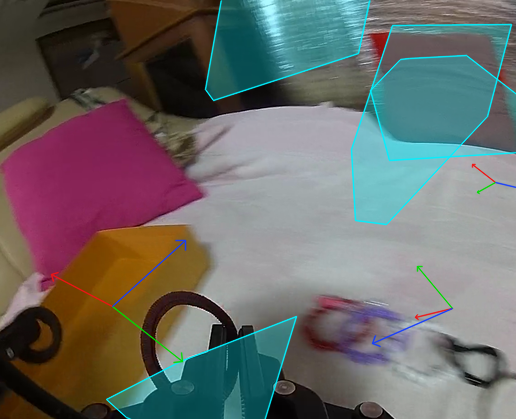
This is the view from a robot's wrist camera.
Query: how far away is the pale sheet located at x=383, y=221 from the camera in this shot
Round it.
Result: 33 cm
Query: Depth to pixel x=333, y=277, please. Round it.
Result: 28 cm
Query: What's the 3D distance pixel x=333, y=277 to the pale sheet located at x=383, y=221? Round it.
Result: 11 cm
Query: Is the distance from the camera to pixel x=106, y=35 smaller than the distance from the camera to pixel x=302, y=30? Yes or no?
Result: no
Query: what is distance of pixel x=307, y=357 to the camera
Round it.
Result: 21 cm
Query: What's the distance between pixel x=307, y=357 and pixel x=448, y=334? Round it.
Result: 13 cm
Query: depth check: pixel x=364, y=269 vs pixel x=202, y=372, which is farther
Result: pixel x=364, y=269
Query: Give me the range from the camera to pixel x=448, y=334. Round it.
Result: 18 cm
